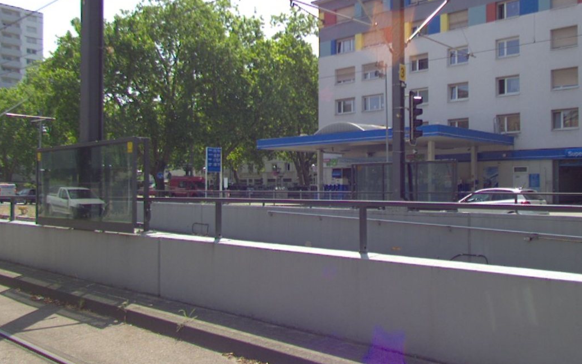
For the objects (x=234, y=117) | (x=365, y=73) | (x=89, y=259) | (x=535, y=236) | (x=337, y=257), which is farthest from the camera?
(x=234, y=117)

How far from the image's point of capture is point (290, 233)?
1639cm

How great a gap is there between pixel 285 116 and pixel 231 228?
40.5 m

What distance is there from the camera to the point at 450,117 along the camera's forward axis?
44.3m

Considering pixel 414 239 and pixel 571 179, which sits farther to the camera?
pixel 571 179

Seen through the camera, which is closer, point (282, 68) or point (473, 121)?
point (473, 121)

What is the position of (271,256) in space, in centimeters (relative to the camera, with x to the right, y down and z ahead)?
(-52, 201, 1572)

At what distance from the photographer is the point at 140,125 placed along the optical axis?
173 ft

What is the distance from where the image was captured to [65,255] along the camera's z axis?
8.47 meters

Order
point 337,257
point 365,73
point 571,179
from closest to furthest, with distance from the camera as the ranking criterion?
point 337,257 → point 571,179 → point 365,73

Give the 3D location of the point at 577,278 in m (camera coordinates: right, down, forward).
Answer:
(5.66, 1.84, 10.78)

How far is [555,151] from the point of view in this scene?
3851 cm

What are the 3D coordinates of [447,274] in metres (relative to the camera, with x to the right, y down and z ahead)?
(3.48, 1.99, 12.24)

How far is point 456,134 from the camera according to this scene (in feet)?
113

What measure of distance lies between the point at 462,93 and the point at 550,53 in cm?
751

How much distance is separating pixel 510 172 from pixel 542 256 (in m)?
31.9

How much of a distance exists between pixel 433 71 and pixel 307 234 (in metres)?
33.3

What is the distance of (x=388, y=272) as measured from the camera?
1298 centimetres

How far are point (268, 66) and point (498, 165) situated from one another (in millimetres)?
28340

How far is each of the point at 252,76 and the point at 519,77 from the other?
29.0 meters

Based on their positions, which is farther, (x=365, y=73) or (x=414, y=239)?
(x=365, y=73)

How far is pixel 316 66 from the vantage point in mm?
63686

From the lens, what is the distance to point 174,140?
57.4 metres
